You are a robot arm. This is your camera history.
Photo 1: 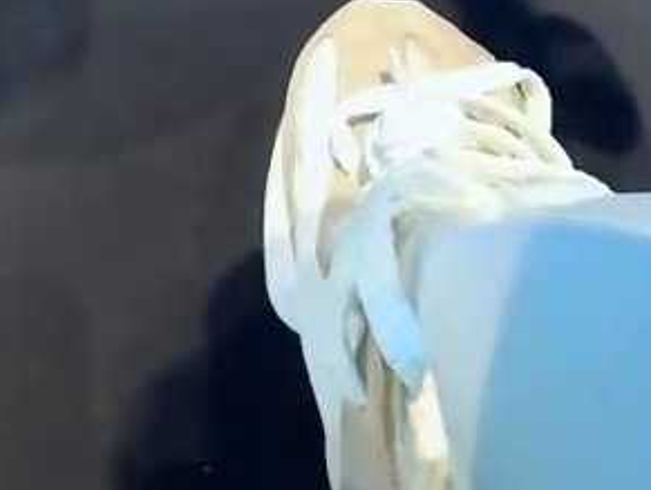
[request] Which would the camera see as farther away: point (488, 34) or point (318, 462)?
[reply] point (488, 34)
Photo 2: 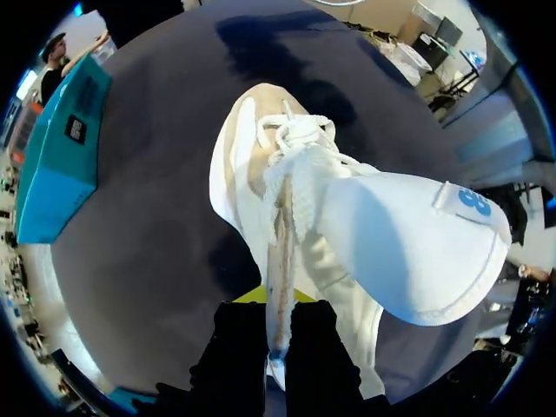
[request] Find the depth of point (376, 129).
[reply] 217 mm
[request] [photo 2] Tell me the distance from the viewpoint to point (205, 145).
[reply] 210 mm
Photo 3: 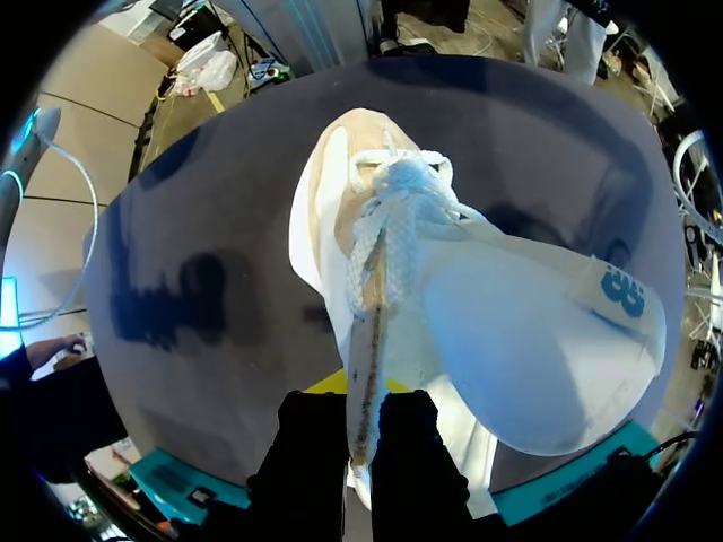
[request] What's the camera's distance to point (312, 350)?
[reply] 239 mm
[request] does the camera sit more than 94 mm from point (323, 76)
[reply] yep
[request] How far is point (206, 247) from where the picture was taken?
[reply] 257 mm
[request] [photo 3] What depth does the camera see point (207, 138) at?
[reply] 252 mm
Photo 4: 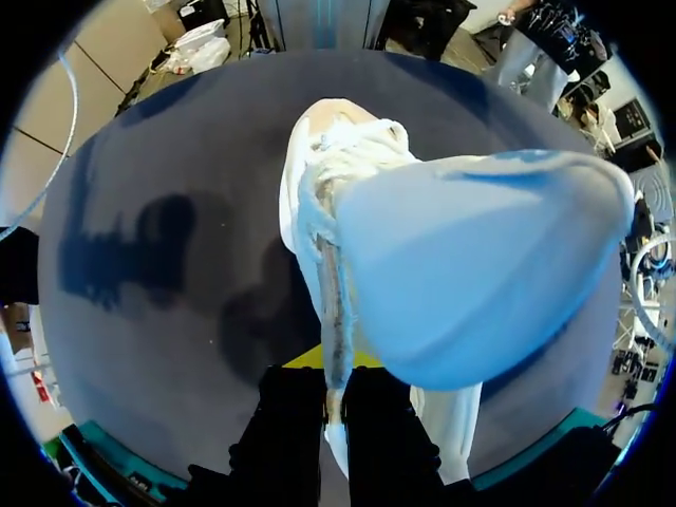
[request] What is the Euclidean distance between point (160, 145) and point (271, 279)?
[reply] 230 mm
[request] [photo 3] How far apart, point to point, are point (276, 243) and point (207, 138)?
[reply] 213 mm
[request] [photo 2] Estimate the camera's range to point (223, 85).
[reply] 223 mm
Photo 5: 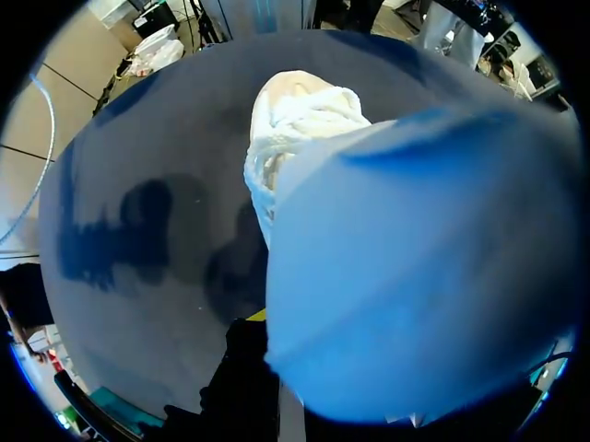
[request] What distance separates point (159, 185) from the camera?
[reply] 176 mm
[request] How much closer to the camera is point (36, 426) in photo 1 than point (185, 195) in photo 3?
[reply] 102 mm
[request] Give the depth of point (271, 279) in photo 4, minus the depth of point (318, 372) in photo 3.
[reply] -59 mm
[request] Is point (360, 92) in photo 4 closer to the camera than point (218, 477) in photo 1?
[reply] nope
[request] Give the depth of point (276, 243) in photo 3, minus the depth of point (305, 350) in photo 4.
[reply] 63 mm
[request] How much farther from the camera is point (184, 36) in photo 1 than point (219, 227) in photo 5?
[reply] 42 mm
